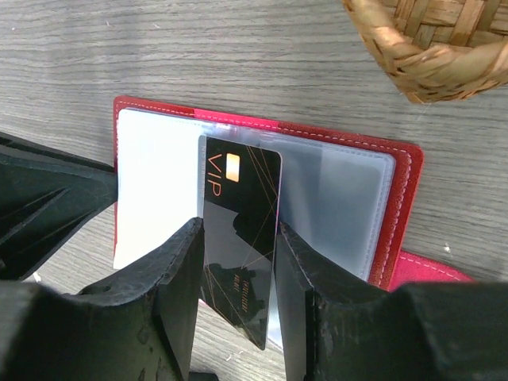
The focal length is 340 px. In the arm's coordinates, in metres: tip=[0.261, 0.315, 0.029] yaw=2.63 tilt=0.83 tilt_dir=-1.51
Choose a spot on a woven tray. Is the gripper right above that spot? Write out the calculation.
Woven tray: at (452, 48)
Going straight down, the gripper lands at: (241, 228)
Gap right in the image: about 0.074 m
Gap up in the image: about 0.060 m
Image right, in the arm's axes = (cos(yaw), sin(yaw)) = (cos(2.63), sin(2.63)) = (-0.872, 0.490)
Image up, in the arm's axes = (-sin(yaw), cos(yaw)) = (-0.490, -0.872)
Move = gap right * image right + gap up * image up = 0.074 * (-0.872, 0.490) + 0.060 * (-0.490, -0.872) = (-0.094, -0.016) m
Goal = tip + move = (0.261, 0.315) + (-0.094, -0.016) = (0.167, 0.299) m
Length of the move = sqrt((-0.094)^2 + (-0.016)^2) = 0.095 m
Lined up (within 0.02 m)? 0.095 >= 0.02, so no
